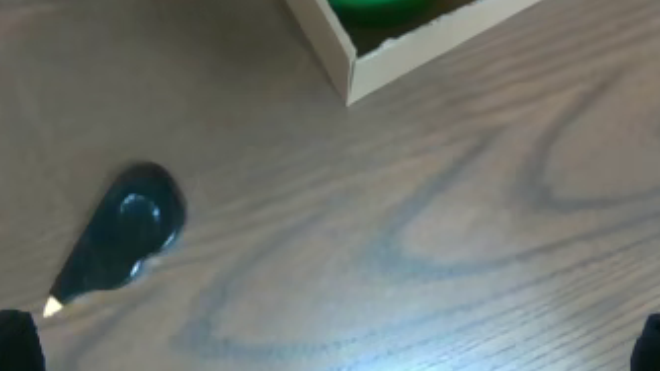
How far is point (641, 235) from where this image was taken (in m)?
0.368

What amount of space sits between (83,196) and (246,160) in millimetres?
96

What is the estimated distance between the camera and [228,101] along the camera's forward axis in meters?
0.377

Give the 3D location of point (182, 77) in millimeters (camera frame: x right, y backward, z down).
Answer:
(-88, -379, -64)

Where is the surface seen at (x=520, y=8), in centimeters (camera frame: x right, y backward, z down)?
(11.3, -37.1, -10.5)

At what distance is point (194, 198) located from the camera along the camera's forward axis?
0.372 meters

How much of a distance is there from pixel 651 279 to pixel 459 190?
4.64 inches

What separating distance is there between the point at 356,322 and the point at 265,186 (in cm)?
9.2

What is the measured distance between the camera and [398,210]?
37.0 cm

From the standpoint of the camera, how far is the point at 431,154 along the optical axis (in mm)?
373

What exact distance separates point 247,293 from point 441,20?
184 mm

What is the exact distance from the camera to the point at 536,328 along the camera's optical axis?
364 mm

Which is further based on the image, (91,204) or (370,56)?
(91,204)

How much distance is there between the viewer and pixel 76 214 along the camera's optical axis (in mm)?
372

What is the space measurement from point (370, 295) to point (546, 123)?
143mm

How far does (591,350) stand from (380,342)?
117 mm

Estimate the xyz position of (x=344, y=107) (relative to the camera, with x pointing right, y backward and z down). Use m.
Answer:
(0.009, -0.376, -0.046)

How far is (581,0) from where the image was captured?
381mm

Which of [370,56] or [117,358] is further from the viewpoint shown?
[117,358]

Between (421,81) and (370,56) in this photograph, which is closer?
(370,56)

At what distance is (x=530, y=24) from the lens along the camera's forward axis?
1.247ft
